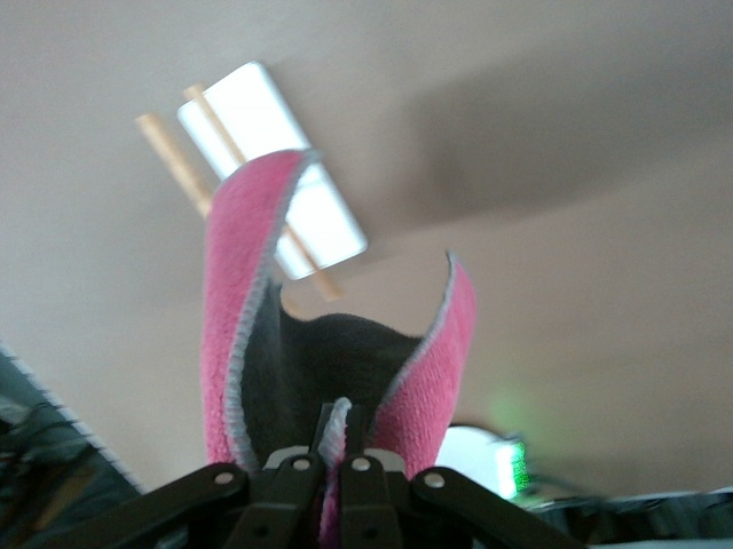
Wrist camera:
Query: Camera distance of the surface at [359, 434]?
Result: I'd say 5.5 in.
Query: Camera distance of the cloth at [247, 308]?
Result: I'd say 6.3 in.
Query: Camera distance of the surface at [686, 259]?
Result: I'd say 20.1 in.
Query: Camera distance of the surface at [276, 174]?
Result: I'd say 6.9 in.
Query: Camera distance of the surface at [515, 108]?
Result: I'd say 17.6 in.
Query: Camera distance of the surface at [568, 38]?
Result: I'd say 16.2 in.
